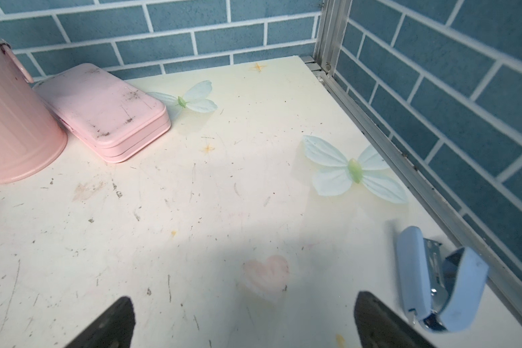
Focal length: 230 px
Question: Which side of the fingers is the pink box at (107, 112) on, and how far over (metres)?
Answer: left by 0.153

Question: How far from the camera would you say the pink box at (107, 112) is (metres)? Number only.
Answer: 0.263

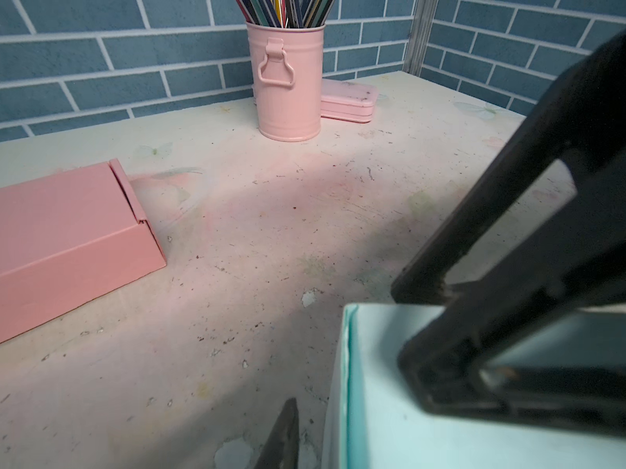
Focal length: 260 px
Question: Which side of the fingers is the pink box at (58, 240) on, and how far over (metres)?
Answer: left by 0.171

Question: How far from the camera would you say the pink box at (58, 240) is (metres)? Number only.
Answer: 0.171

